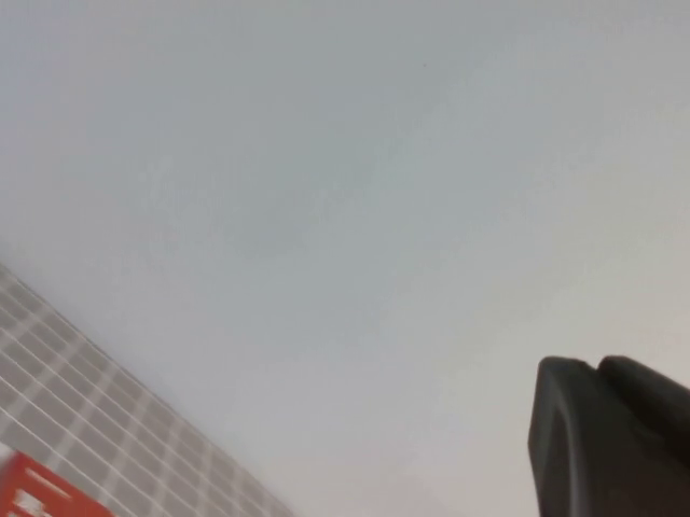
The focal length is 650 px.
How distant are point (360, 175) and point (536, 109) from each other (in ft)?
0.434

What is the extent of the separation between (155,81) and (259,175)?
0.100m

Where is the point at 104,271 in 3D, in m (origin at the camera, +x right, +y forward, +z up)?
(-0.198, 0.556, -0.004)

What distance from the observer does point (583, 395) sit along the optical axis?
0.094 meters

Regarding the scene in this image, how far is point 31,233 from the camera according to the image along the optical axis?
1.790 ft

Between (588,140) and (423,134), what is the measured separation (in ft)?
0.378

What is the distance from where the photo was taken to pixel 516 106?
457 millimetres

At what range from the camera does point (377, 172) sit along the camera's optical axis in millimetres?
490

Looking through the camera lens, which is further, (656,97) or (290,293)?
(290,293)

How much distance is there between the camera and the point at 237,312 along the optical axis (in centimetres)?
56.1

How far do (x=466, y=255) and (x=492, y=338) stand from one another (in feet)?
0.268

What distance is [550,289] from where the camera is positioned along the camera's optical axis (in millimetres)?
520

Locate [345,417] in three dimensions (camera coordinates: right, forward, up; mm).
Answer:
(7, 601, -138)

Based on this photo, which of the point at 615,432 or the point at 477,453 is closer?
the point at 615,432

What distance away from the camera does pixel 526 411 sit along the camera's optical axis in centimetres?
58.0

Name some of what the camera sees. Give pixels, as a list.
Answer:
- tiled cloth [97,421]

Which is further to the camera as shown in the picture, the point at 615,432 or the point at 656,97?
the point at 656,97

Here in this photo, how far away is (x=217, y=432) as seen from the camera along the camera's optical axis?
62.2 cm
